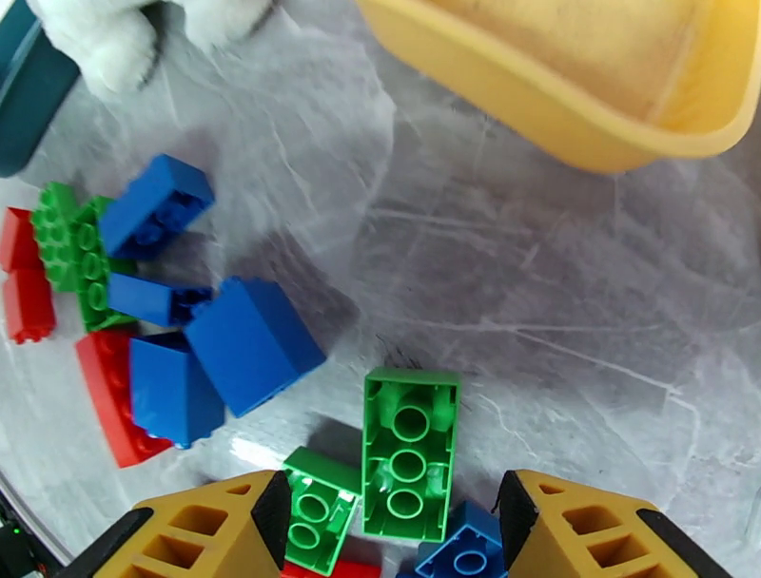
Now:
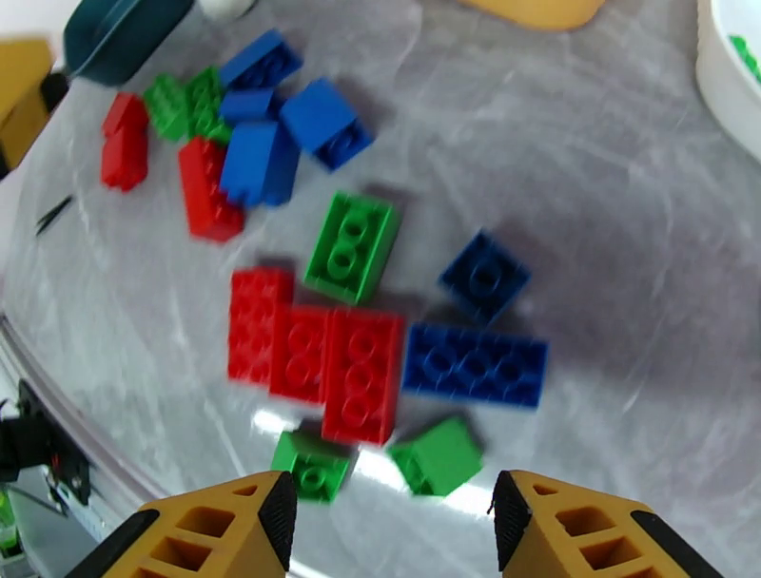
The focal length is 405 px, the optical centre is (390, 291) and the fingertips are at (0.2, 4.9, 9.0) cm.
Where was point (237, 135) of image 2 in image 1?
[138, 352]
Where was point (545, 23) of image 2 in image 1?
[586, 164]
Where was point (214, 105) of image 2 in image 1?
[105, 277]
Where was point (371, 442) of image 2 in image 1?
out of view
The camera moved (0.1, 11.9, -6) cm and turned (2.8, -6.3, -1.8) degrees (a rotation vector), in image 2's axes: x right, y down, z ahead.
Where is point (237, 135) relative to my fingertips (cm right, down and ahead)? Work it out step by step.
Match in image 1: (138, 352)
Lens distortion: too large to triangulate
Depth by eye ~ 20.5 cm
Right of the camera ~ -8.8 cm
Down from the camera ~ -8.9 cm
From the fingertips = (right, down, depth) - fingertips = (-8.8, -8.9, 20.5) - (0.2, 4.9, 9.0) = (-9.0, -13.8, 11.5) cm
Is that point where the fingertips would close? no
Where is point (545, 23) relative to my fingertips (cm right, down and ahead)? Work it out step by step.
Match in image 1: (586, 164)
Lens distortion: too large to triangulate
Depth by eye ~ 17.7 cm
Right of the camera ~ 8.9 cm
Down from the camera ~ -15.5 cm
From the fingertips = (right, down, depth) - fingertips = (8.9, -15.5, 17.7) - (0.2, 4.9, 9.0) = (8.7, -20.4, 8.7) cm
Is that point where the fingertips would close? no
